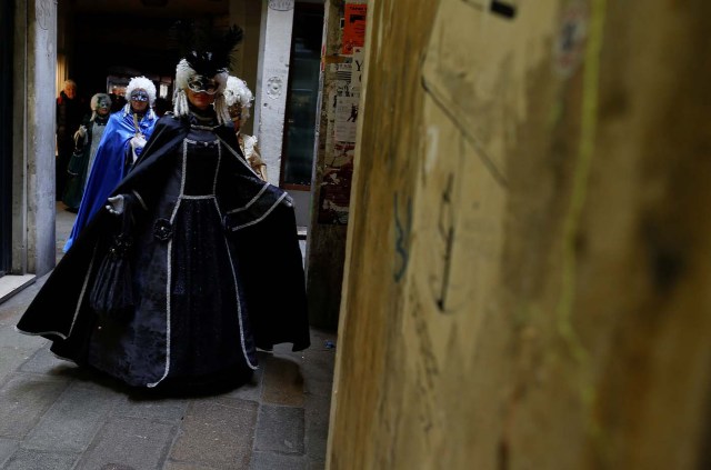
[request] How long does the black handbag at (116, 273) measure from end to end? Answer in meters. Roughly is fine.
[reply] 0.6 metres.
[request] Tell me the distance from the camera to the black handbag at (116, 273). Answer in meters. Roughly is fine.
[reply] 4.7 metres.
